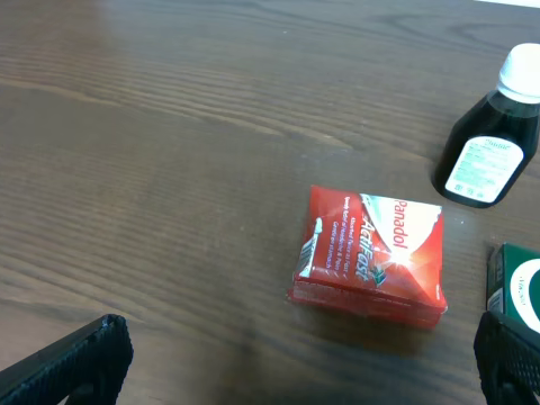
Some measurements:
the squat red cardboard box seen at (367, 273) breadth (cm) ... 7.9
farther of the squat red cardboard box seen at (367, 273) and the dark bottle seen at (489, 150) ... dark bottle
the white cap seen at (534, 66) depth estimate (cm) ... 19.7
